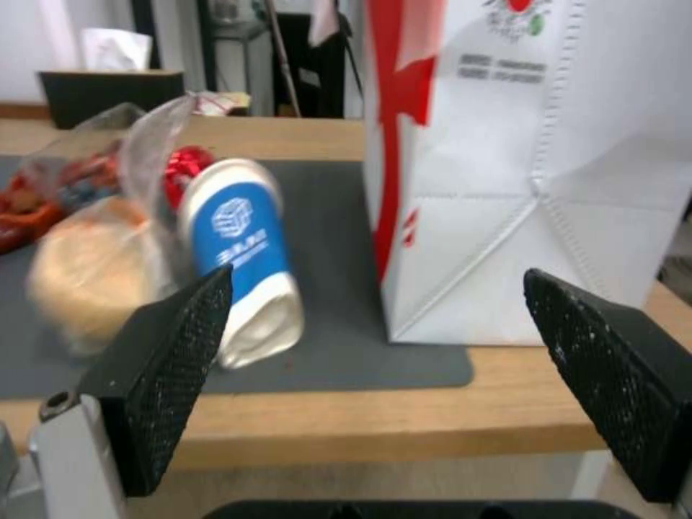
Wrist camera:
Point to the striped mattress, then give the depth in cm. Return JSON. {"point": null, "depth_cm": null}
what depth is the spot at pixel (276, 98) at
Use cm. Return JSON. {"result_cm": 258.5}
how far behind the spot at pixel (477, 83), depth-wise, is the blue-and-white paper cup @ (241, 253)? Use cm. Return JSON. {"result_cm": 5.7}
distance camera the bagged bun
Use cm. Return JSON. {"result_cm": 25.9}
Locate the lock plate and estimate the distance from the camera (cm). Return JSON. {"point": null, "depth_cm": null}
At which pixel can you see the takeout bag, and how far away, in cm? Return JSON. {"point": [533, 166], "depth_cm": 22.4}
